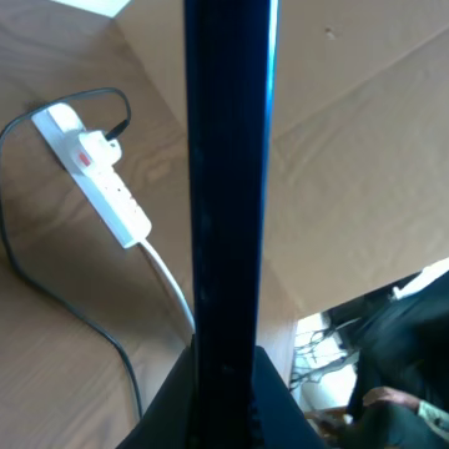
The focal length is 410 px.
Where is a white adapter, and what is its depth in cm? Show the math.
Location: (87, 154)
Endpoints: (54, 105), (148, 233)
Span in the image = √((148 - 54)² + (233 - 105)²) = 159 px
Physical span ≈ 20.2 cm
Distance = focal length × physical span / span in the image = 410 × 20.2 / 159 = 52.1 cm
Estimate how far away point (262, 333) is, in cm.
77.0
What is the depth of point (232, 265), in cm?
6.5
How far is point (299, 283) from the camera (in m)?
0.97
